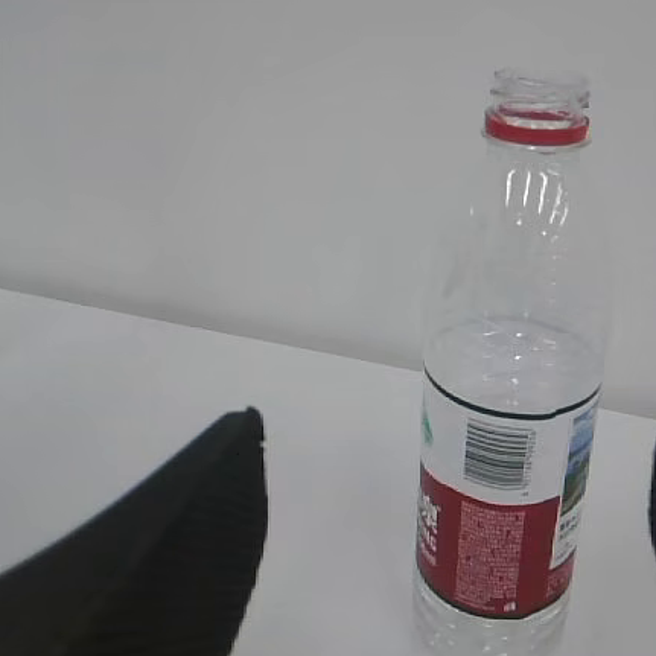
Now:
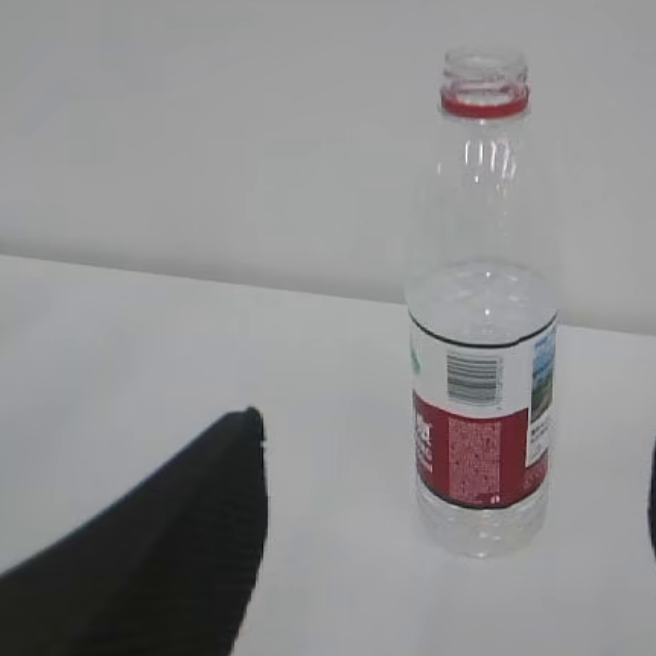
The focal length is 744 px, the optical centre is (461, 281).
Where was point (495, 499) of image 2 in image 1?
[510, 607]
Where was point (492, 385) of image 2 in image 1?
[519, 465]
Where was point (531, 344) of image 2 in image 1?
[570, 418]
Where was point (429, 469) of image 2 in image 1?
[432, 563]
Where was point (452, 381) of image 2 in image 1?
[471, 456]
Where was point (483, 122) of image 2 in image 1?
[533, 148]
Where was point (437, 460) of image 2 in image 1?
[443, 552]
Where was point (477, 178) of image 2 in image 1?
[519, 221]
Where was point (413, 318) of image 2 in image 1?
[430, 378]
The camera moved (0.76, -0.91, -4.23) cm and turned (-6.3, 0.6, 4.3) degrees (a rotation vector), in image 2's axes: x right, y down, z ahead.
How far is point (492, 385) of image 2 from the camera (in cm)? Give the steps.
Same point in image 1: (519, 465)
Lens distortion: small
Corrected for the turn = (519, 465) rotated by (6.3, -0.6, -4.3) degrees = (520, 376)
Parallax in x = 520 - 492 = 28 px
Pixels from centre = 520 - 461 = 59 px
Depth = (focal length * move right - pixels from centre * move ahead) / parallax = (744 * 0.76 - 59 * (-4.23)) / 28 = (565.44 - (-249.57)) / 28 = 815.01 / 28 = 29.1 cm
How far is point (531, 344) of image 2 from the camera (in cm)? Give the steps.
Same point in image 1: (570, 418)
Lens distortion: small
Corrected for the turn = (570, 418) rotated by (6.3, -0.6, -4.3) degrees = (567, 327)
Parallax in x = 567 - 531 = 36 px
Pixels from centre = 567 - 461 = 106 px
Depth = (focal length * move right - pixels from centre * move ahead) / parallax = (744 * 0.76 - 106 * (-4.23)) / 36 = (565.44 - (-448.38)) / 36 = 1013.82 / 36 = 28.2 cm
